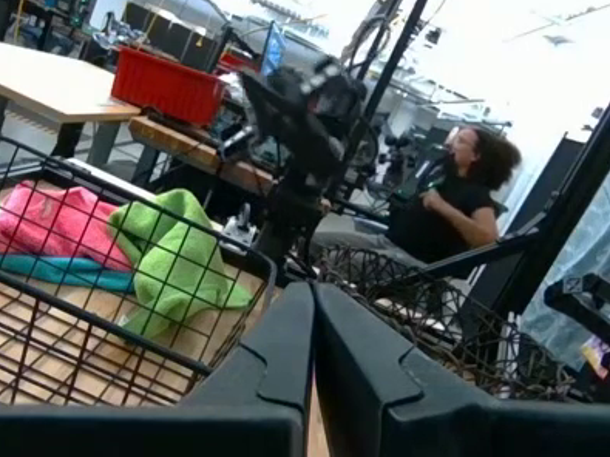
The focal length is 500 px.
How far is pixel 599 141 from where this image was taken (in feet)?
2.462

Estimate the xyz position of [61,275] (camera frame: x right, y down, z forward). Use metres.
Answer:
(-0.252, 0.049, 0.499)

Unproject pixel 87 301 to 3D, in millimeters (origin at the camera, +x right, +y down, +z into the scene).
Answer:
(-214, 72, 476)

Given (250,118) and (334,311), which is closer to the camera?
(334,311)

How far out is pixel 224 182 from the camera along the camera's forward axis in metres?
1.949

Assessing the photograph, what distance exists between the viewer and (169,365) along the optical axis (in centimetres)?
45.0

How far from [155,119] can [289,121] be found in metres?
1.538

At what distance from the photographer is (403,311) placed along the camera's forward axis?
782 millimetres

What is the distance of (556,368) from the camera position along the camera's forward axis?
1.950 ft

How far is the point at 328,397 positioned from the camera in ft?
0.291

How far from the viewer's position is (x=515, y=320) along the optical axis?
0.768 m

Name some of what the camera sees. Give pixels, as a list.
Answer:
- person [453,189]

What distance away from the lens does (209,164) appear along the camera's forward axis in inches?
71.90

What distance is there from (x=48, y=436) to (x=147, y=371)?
42.8 cm

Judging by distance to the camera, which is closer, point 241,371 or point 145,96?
point 241,371

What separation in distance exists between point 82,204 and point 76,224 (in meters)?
0.035

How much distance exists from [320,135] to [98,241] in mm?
296

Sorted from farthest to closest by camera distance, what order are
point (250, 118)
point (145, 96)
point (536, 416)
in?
1. point (145, 96)
2. point (250, 118)
3. point (536, 416)
